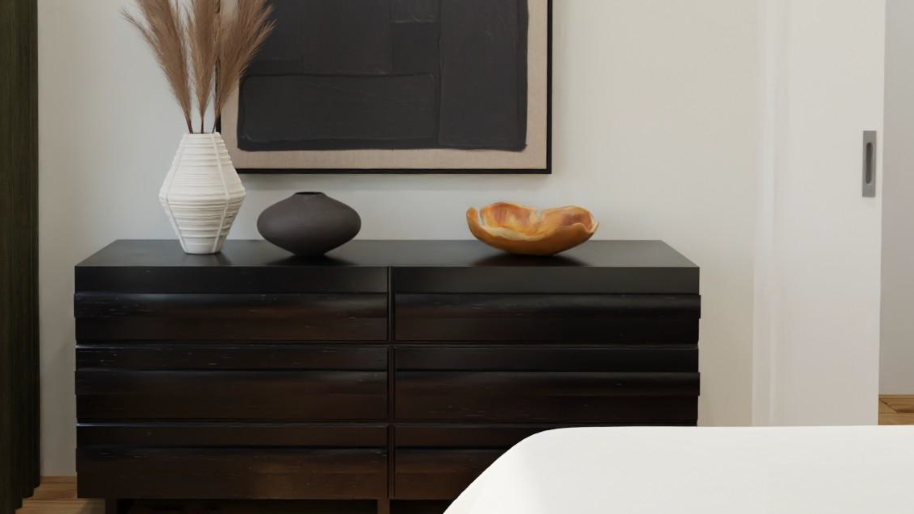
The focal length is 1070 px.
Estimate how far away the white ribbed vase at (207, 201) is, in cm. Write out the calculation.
Endpoints: (223, 139), (180, 245)
True size ≈ 32.3 cm
Apparent size = √((223 - 180)² + (245 - 139)²) = 114 px
Depth = focal length · true size / apparent size = 1070 · 32.3 / 114 = 303.2 cm
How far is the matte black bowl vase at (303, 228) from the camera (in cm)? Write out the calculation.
Endpoints: (256, 225), (361, 224)
True size ≈ 29.2 cm
Apparent size = √((361 - 256)² + (225 - 224)²) = 105 px
Depth = focal length · true size / apparent size = 1070 · 29.2 / 105 = 297.6 cm
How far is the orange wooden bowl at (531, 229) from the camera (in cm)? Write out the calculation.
Endpoints: (465, 218), (598, 226)
True size ≈ 37.6 cm
Apparent size = √((598 - 465)² + (226 - 218)²) = 133 px
Depth = focal length · true size / apparent size = 1070 · 37.6 / 133 = 302.5 cm
